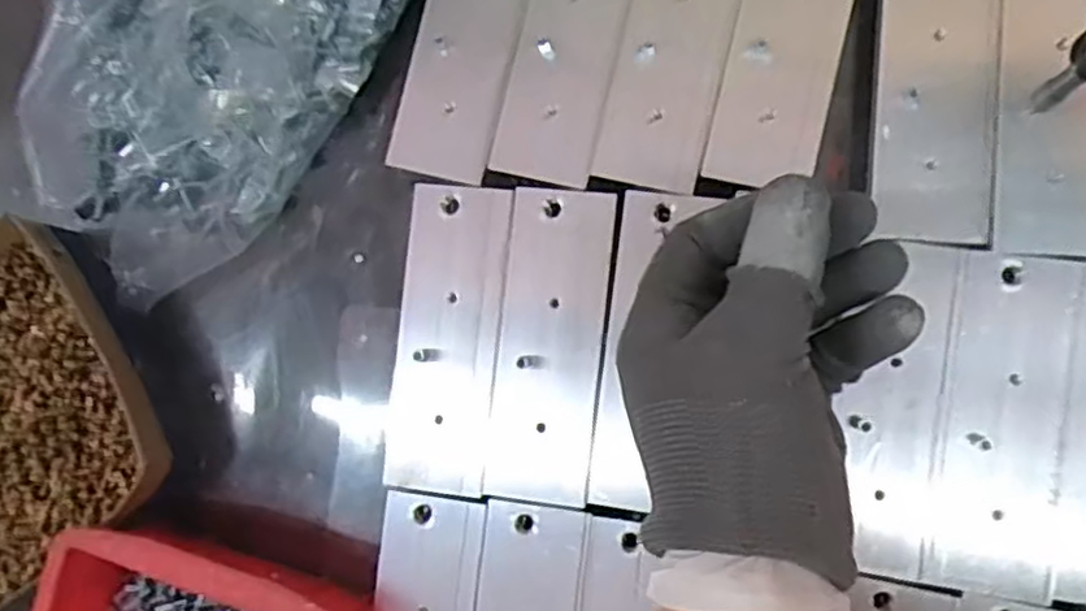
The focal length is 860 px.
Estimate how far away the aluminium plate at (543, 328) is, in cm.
34.1
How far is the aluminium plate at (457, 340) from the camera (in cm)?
34.5
